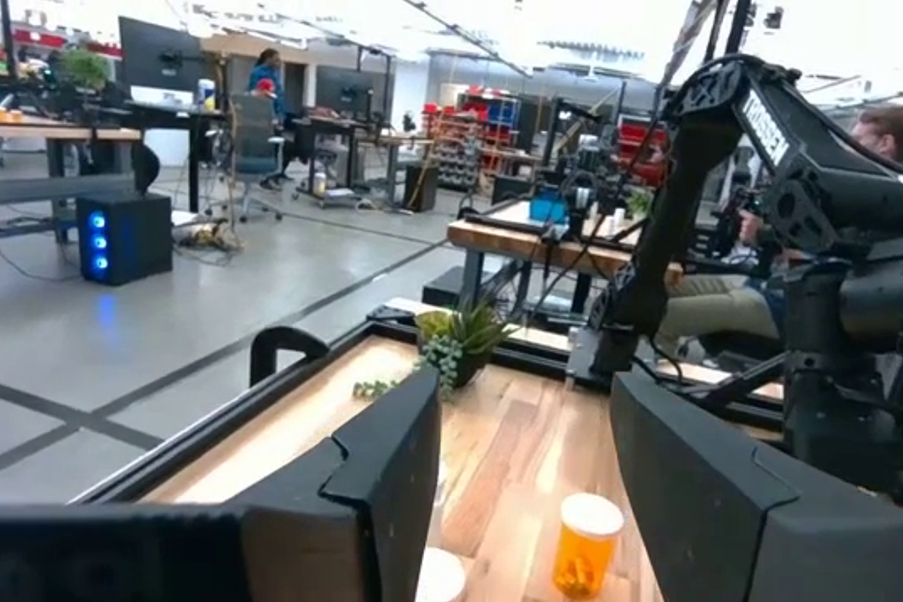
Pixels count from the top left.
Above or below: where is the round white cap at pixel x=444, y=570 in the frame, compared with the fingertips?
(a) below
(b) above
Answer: (a)
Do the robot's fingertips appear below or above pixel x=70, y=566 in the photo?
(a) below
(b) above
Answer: (b)
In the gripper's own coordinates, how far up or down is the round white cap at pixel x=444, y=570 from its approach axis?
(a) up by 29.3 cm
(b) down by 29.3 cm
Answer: (b)
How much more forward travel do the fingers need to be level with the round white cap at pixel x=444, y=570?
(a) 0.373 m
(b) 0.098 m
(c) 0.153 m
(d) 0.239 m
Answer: (d)
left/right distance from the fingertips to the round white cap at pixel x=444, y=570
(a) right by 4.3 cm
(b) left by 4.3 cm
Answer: (b)
